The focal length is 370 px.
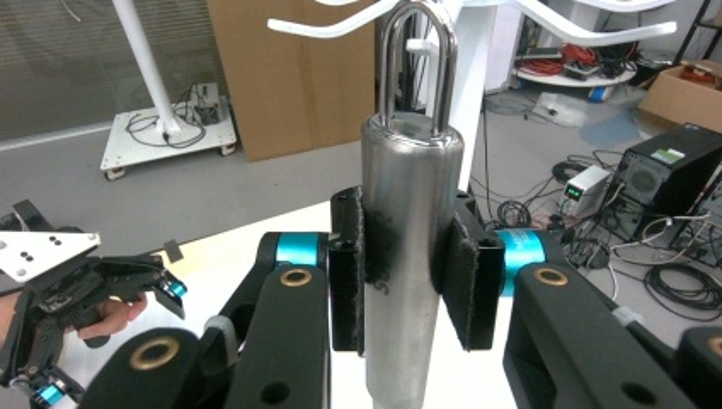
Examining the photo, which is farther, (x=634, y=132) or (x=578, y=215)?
(x=634, y=132)

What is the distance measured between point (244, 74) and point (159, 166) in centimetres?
69.5

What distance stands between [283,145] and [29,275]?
1.764 m

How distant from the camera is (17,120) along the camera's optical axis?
81.35 inches

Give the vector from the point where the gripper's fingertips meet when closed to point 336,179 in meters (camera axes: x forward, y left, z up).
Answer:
(1.720, 0.131, 0.125)

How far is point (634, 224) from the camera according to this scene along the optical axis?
1.412 metres

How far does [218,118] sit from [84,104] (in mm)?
801

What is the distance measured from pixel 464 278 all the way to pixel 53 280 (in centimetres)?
35.7

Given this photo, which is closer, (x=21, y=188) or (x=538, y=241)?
(x=538, y=241)

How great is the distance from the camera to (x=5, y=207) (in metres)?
1.719

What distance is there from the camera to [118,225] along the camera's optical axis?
1593mm

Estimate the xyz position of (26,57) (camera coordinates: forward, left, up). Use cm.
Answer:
(192.1, 174.5, 76.5)

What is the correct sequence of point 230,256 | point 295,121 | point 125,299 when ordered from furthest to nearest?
1. point 295,121
2. point 230,256
3. point 125,299

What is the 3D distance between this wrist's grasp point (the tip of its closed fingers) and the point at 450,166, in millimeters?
36

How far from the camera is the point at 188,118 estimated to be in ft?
7.076

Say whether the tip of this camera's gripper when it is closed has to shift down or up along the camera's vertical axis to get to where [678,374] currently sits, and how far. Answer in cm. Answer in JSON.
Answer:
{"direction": "down", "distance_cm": 1.8}

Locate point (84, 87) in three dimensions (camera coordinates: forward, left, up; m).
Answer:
(2.098, 1.582, 0.664)

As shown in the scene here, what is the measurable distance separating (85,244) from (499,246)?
14.06 inches

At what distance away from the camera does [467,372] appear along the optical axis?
1.425 feet

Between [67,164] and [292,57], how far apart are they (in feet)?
4.503

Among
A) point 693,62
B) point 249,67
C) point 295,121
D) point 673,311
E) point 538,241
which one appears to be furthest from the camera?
point 693,62

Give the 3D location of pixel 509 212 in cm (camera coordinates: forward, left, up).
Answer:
(156.5, -63.1, -3.5)

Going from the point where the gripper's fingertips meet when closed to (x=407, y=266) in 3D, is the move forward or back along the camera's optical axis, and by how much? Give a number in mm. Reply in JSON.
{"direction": "back", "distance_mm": 21}

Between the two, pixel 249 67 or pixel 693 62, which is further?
pixel 693 62

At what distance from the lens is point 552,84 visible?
2.616 meters

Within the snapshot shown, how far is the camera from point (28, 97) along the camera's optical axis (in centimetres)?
202.5

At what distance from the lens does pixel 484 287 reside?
80 mm
